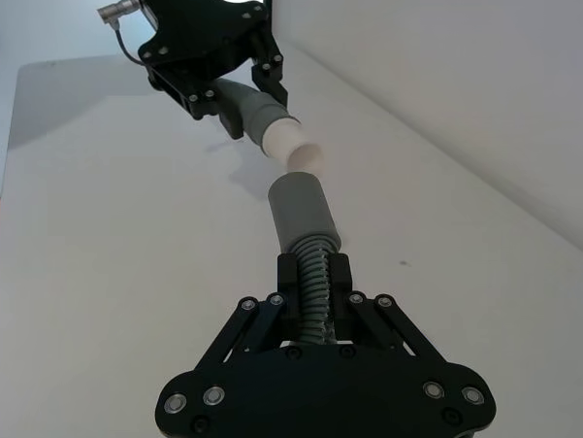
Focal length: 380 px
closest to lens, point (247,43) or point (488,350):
Point (247,43).
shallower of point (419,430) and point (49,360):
Point (419,430).
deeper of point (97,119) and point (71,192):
Point (97,119).
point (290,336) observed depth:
14.9 cm.
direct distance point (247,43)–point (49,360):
25.9 cm.
